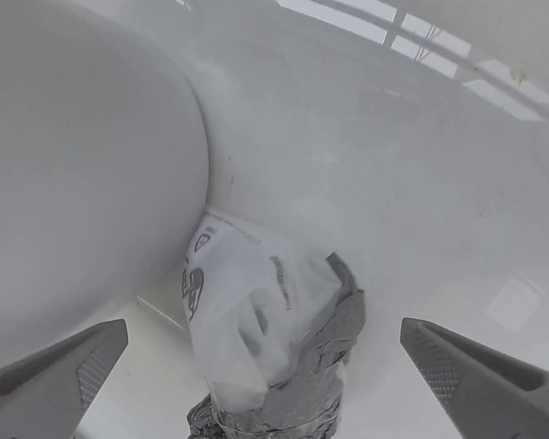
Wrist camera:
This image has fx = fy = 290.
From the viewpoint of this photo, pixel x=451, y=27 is 0.12 m away.
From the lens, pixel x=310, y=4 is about 0.13 m away.
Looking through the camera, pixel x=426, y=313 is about 0.16 m away.
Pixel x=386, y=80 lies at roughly 0.13 m from the camera.
